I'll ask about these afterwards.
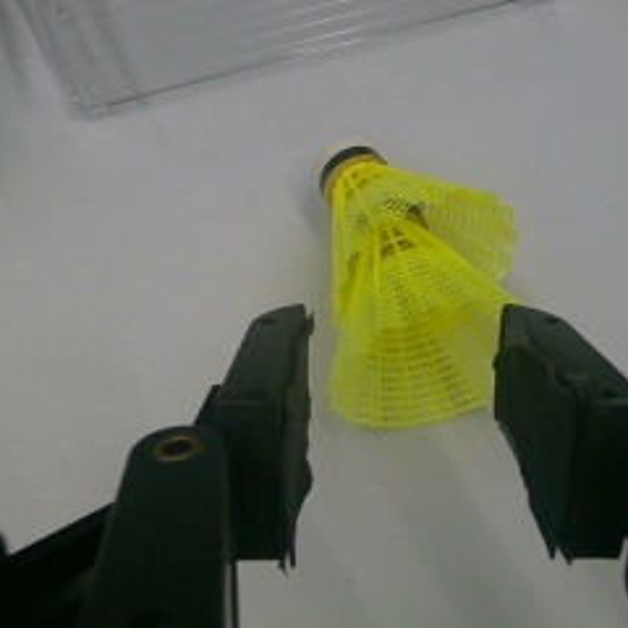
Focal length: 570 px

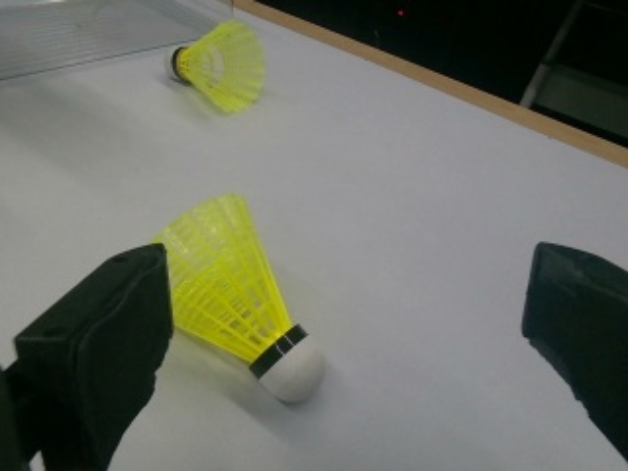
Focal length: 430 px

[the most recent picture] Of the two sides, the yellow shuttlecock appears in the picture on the left.
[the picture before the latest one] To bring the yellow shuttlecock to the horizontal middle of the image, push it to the left.
